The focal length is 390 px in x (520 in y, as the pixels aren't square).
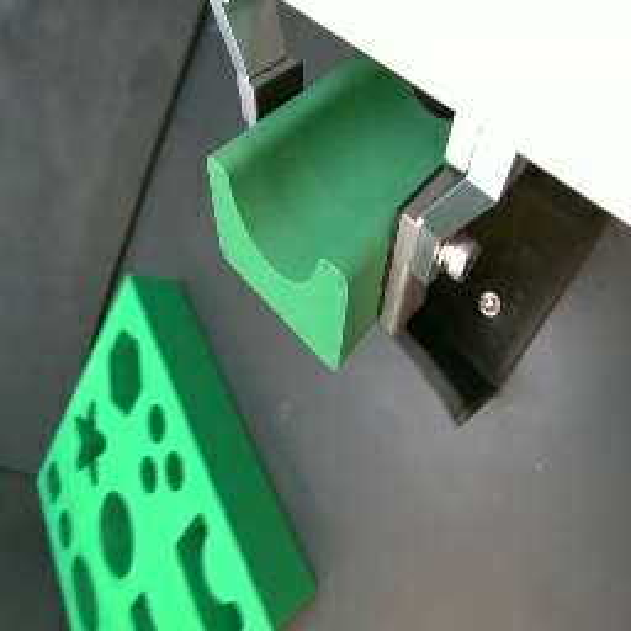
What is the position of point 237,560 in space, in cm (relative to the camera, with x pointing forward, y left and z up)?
(24.2, 4.4, -11.4)

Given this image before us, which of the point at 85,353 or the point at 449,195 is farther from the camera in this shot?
the point at 85,353

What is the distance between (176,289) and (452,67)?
31.1 centimetres

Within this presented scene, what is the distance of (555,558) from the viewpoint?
189 millimetres

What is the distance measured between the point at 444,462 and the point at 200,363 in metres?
0.194

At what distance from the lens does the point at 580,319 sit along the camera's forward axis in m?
0.186

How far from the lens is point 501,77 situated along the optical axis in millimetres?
67

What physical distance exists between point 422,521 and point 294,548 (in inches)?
3.75

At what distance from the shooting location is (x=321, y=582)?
26.5cm

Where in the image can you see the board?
(154, 494)

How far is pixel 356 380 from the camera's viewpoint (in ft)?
0.833

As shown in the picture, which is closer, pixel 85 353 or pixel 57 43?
pixel 57 43

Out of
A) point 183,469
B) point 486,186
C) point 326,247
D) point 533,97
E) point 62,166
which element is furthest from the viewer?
point 62,166

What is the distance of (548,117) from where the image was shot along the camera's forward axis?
6.4 centimetres

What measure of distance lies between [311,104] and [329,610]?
240mm

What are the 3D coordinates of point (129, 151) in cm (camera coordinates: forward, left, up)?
(36.9, 17.2, 12.1)

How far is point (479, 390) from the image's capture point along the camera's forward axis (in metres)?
0.177

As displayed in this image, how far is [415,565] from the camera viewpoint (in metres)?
0.229
